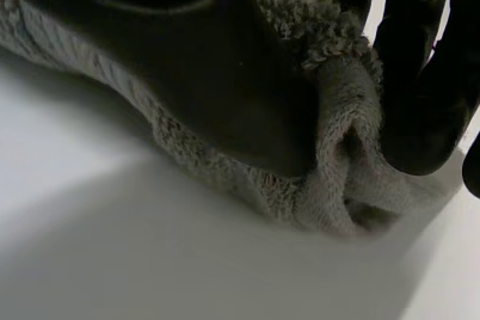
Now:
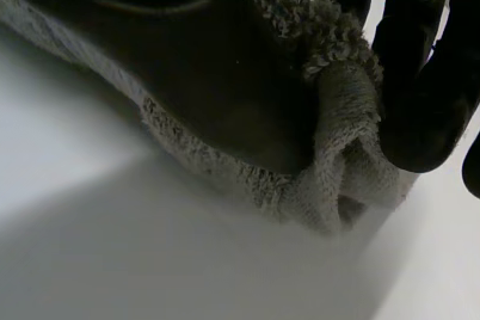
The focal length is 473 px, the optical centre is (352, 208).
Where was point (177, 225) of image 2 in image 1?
[262, 263]
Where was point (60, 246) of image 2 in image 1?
[151, 295]
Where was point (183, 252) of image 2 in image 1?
[271, 292]
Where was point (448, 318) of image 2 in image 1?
out of view
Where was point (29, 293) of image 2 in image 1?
out of view
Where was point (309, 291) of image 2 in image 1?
out of view
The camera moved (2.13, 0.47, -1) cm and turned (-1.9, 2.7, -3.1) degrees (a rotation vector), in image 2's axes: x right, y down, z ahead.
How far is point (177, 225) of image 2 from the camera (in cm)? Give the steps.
Match in image 1: (262, 263)
Lens distortion: small
With the camera's turn undone = (262, 263) rotated by (1.9, -2.7, 3.1) degrees = (237, 242)
Shift in x = 237 − 177 = 60 px
Pixels from centre = 237 − 352 = -115 px
Depth = (focal length × move right − pixels from centre × move ahead) / shift = (473 × 2.13 − (-115) × (-1)) / 60 = (1007.49 − 115) / 60 = 892.49 / 60 = 14.9 cm
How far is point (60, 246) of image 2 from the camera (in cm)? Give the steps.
Match in image 1: (151, 295)
Lens distortion: small
With the camera's turn undone = (151, 295) rotated by (1.9, -2.7, 3.1) degrees = (121, 269)
Shift in x = 121 − 60 = 61 px
Pixels from centre = 121 − 352 = -231 px
Depth = (focal length × move right − pixels from centre × move ahead) / shift = (473 × 2.13 − (-231) × (-1)) / 61 = (1007.49 − 231) / 61 = 776.49 / 61 = 12.7 cm
